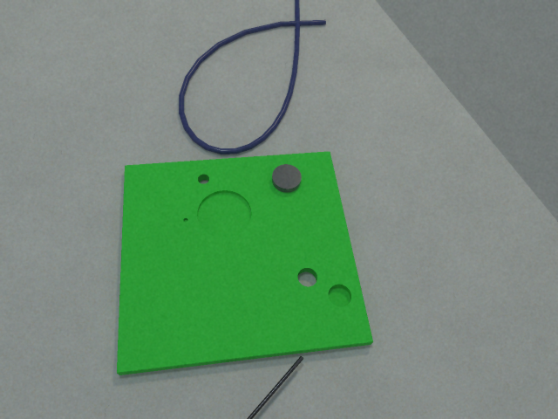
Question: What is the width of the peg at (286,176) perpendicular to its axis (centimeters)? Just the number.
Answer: 2.8

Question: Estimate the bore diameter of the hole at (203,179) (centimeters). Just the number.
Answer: 1.1

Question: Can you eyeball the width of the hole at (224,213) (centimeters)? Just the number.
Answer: 4.9

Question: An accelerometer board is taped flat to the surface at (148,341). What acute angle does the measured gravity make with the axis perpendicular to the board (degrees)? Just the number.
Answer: 0

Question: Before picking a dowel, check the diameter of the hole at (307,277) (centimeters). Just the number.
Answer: 1.7

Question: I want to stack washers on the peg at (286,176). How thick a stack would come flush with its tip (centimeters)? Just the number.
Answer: 0.7

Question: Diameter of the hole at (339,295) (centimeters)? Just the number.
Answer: 2.0

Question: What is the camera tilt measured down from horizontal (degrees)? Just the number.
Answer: 60

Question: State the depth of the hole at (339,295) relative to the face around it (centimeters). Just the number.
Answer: 0.6

